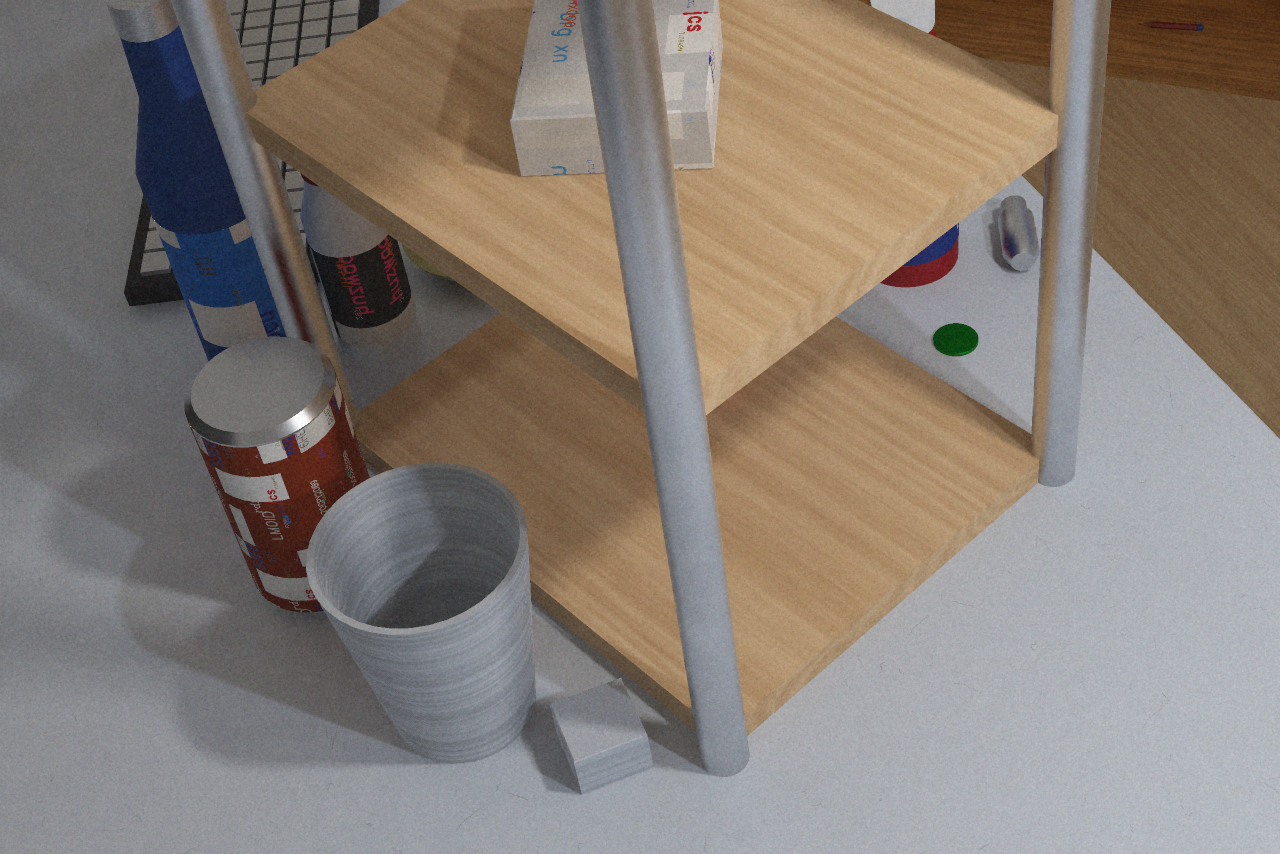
Edge to edge, the cup at <429, 575> spans 3.3 inches.
A ruler laid along the cup at <429, 575> would read about 5.0 inches.
Of the can at <275, 454> and the bottle at <360, 281>, the camera is farther from the bottle.
From the camera's viewpoint, the farther of the cup at <429, 575> and the plug at <1018, 233> is the plug.
